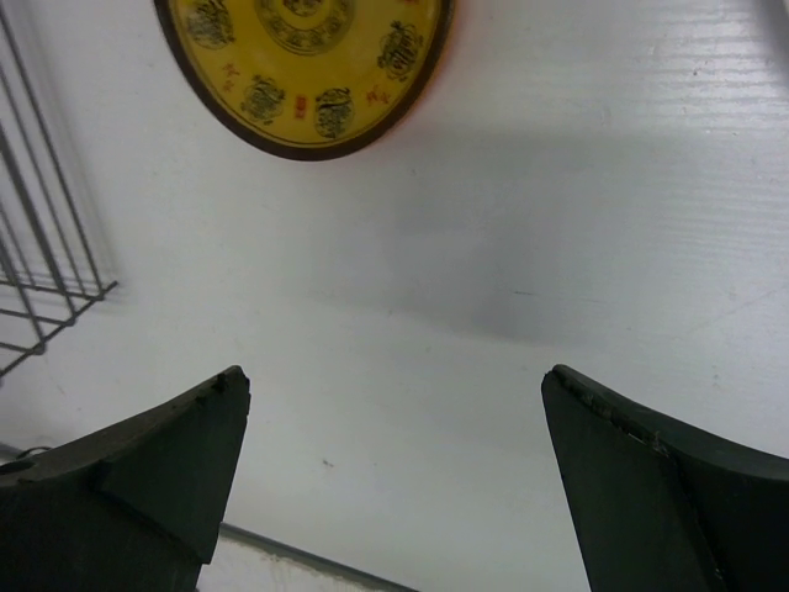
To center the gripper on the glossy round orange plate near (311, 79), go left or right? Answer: left
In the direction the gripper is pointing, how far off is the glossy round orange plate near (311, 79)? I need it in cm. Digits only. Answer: 14.5
